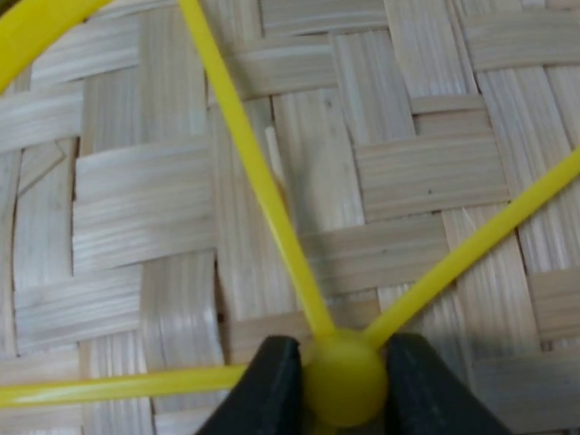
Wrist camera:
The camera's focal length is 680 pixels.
The small yellow knob near (x=344, y=380) is it farther from camera than the surface at (x=177, y=65)? Write 1 for yes and 0 for no. -> 0
How far off is the surface at (x=210, y=96) from whoever took this picture in cm? -> 15.0 cm.
depth from camera for the surface at (x=136, y=183)
In cm, please. -> 14.4 cm.
distance from the surface at (x=136, y=183) to the small yellow knob near (x=344, y=380) in cm? -> 6.4 cm.
How distant is the surface at (x=443, y=94) from the surface at (x=177, y=65) in cm? -> 5.9 cm.
